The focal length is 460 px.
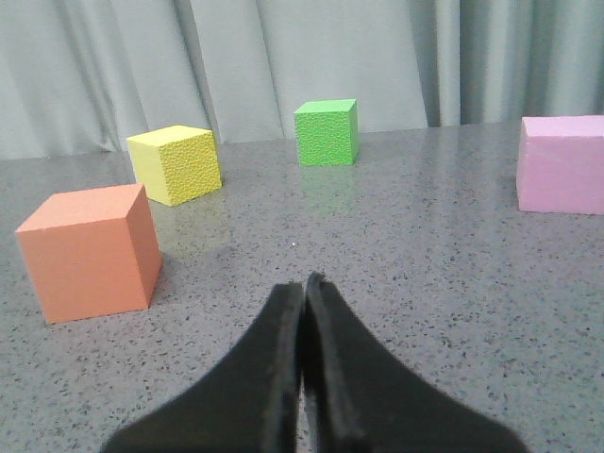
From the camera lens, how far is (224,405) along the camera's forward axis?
6.5 centimetres

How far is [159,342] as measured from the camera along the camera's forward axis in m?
0.255

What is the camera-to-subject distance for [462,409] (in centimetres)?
6.5

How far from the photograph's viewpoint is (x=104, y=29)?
60.9 centimetres

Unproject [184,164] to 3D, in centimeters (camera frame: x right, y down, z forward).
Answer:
(-11.3, -3.9, 44.1)

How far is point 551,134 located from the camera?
0.334 metres

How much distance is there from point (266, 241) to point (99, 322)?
0.128 metres

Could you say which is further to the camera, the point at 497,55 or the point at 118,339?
the point at 497,55

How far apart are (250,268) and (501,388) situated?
0.173 metres

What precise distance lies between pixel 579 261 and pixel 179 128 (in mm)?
370

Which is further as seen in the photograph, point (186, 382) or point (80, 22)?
point (80, 22)

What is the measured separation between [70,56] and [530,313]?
0.629 meters

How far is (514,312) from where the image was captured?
0.249 metres

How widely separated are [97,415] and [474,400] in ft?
0.545

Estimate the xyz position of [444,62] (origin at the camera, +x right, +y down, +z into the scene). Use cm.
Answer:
(18.2, -18.4, 59.9)

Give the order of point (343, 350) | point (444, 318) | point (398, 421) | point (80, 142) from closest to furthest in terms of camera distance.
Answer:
point (398, 421), point (343, 350), point (444, 318), point (80, 142)

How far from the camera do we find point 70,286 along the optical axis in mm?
273

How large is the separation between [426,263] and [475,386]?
0.106 m

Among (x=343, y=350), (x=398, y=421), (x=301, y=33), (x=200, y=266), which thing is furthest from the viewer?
(x=301, y=33)

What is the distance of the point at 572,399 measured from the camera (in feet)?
0.633

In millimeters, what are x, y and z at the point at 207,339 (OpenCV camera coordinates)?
(-52, 73, 253)

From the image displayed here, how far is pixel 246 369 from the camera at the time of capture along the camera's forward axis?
0.076m
